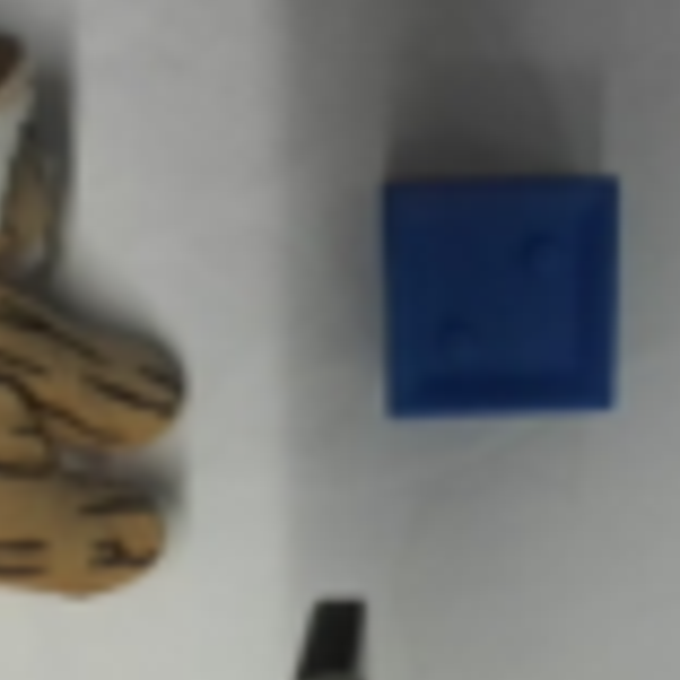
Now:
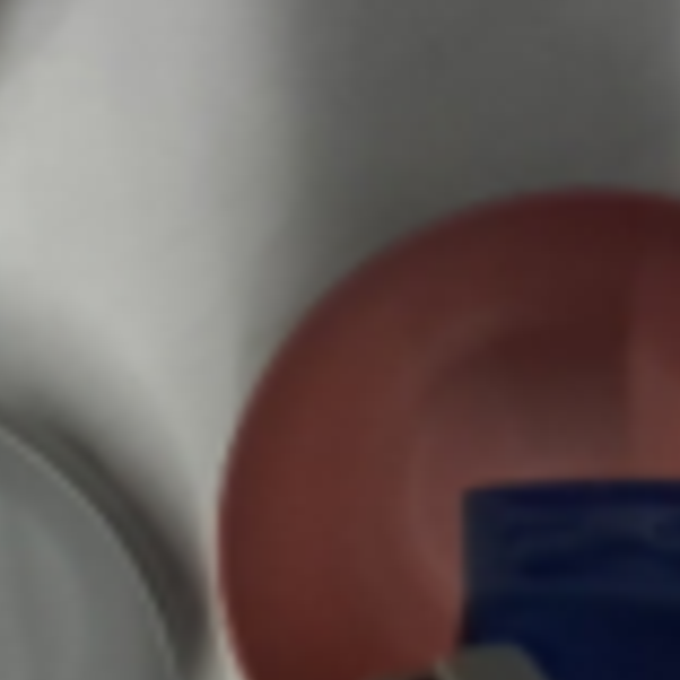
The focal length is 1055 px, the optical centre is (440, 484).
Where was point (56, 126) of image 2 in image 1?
out of view
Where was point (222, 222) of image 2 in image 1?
out of view
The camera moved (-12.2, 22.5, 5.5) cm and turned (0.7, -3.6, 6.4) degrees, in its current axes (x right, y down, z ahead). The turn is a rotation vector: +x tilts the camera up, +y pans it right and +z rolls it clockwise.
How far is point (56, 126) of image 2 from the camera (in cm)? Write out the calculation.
Same point in image 1: out of view, so can't triangulate
Depth by eye ≈ 28.2 cm
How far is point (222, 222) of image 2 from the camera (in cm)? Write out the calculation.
Same point in image 1: out of view, so can't triangulate
Depth by eye ≈ 28.9 cm
